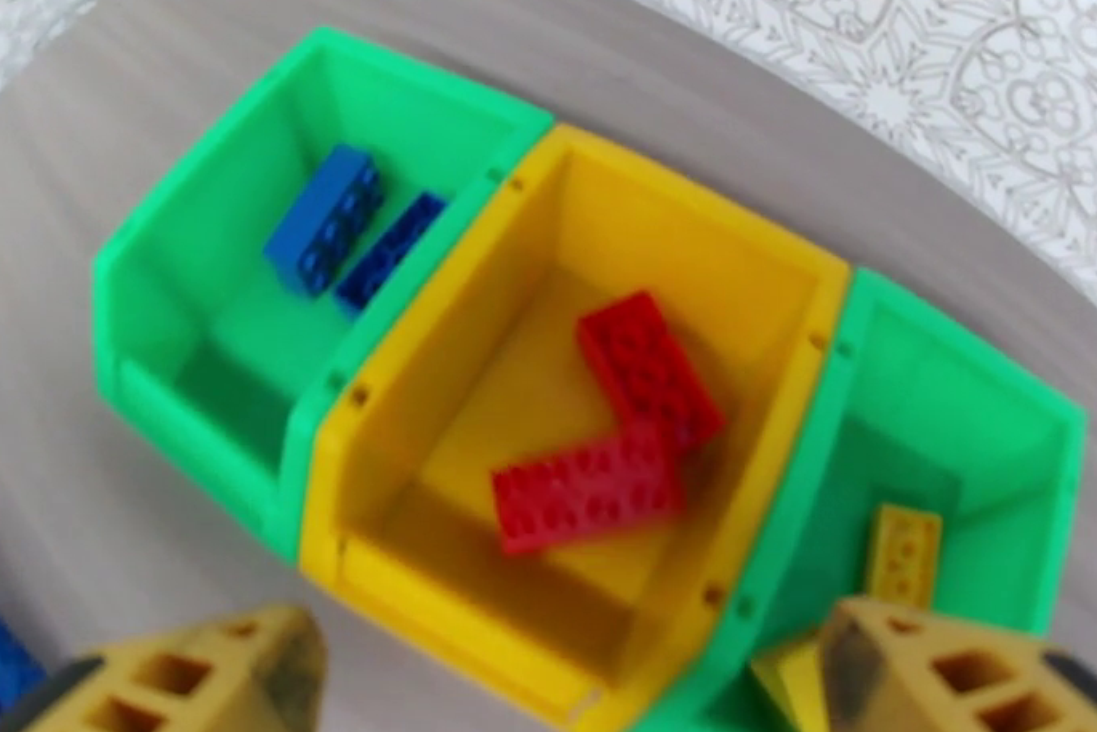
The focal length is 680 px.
Suppose the blue brick seen at (341, 196) is moved to where the small yellow plastic brick seen at (907, 534) now sits. Which way does it go in the image, left or right?
right
If the blue brick seen at (341, 196) got shoved toward the small yellow plastic brick seen at (907, 534), would it move to the right from the camera's view?
yes
Should someone behind the camera, looking the same way, grab the green plastic bin seen at (226, 367) with their right or left hand to avoid reaching across their body?
left
